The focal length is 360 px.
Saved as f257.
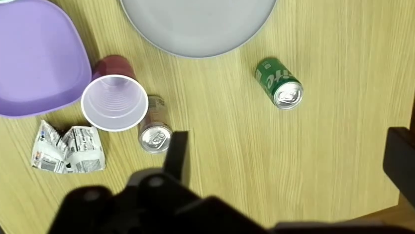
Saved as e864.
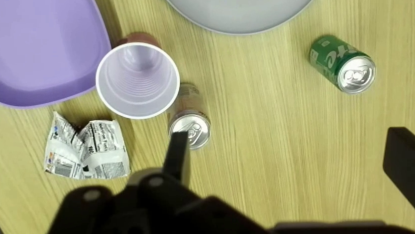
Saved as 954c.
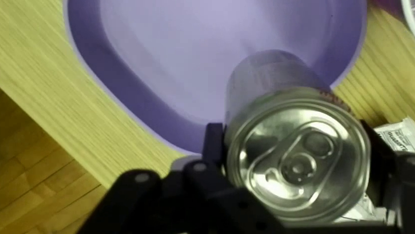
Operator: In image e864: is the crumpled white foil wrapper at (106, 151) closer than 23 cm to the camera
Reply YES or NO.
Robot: NO.
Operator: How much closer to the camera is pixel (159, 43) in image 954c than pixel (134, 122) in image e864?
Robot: 28.3 cm.
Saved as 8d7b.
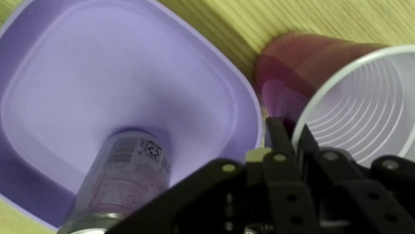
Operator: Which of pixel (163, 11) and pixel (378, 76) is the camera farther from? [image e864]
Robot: Pixel (378, 76).
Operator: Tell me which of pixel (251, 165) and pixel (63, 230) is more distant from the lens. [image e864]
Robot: Pixel (251, 165).
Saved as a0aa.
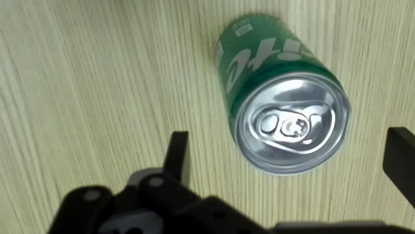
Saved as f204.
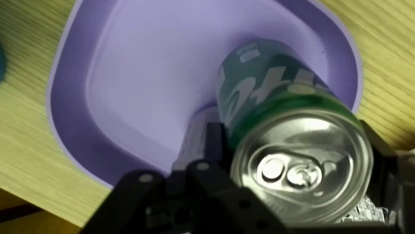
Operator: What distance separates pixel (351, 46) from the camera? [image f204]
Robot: Roughly 20.6 cm.
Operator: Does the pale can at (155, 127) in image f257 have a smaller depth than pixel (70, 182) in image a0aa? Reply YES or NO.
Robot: NO.
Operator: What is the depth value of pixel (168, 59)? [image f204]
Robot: Roughly 25.1 cm.
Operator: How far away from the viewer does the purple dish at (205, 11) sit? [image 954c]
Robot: Roughly 26.8 cm.
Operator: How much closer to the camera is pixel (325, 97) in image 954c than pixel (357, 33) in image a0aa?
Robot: 11.9 cm.
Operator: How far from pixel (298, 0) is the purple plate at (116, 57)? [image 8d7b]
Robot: Roughly 13.2 cm.
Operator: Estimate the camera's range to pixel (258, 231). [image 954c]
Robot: Roughly 8.2 cm.
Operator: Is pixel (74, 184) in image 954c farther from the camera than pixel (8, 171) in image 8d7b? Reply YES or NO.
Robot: YES.
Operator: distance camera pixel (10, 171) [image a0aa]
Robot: Roughly 28.6 cm.
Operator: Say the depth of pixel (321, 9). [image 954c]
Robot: Roughly 25.8 cm.
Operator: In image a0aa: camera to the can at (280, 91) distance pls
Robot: Roughly 15.8 cm.
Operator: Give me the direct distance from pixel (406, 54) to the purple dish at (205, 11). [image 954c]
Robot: Roughly 15.4 cm.
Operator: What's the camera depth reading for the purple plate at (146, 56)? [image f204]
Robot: Roughly 25.2 cm.
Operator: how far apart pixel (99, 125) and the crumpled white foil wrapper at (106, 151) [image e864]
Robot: Roughly 4.4 cm.
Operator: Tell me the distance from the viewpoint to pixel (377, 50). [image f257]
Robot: Roughly 71.9 cm.
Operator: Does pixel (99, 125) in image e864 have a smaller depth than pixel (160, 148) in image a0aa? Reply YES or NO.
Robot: NO.
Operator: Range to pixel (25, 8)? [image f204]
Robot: Roughly 24.8 cm.
